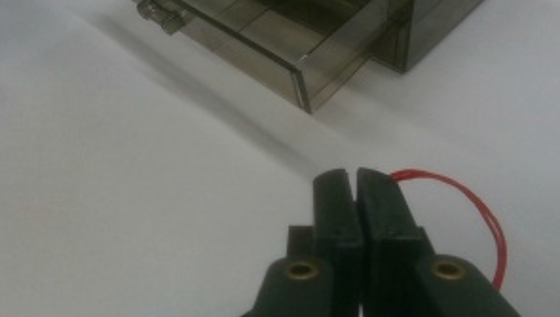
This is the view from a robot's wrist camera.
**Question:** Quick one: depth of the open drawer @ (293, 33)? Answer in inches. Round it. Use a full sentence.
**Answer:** The estimated depth of the open drawer @ (293, 33) from the camera is 12 in.

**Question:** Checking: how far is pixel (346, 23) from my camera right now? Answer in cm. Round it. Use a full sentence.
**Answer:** Pixel (346, 23) sits 20 cm from the camera.

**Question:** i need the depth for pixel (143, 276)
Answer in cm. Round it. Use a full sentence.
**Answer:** The camera sees pixel (143, 276) at a depth of 20 cm.

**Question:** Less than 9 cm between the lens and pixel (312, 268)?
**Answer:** yes

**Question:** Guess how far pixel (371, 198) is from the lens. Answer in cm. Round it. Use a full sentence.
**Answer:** Pixel (371, 198) lies at roughly 9 cm from the camera.

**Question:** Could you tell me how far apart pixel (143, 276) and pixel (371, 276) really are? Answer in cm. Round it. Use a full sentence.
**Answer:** The Euclidean distance from pixel (143, 276) to pixel (371, 276) measures 16 cm.

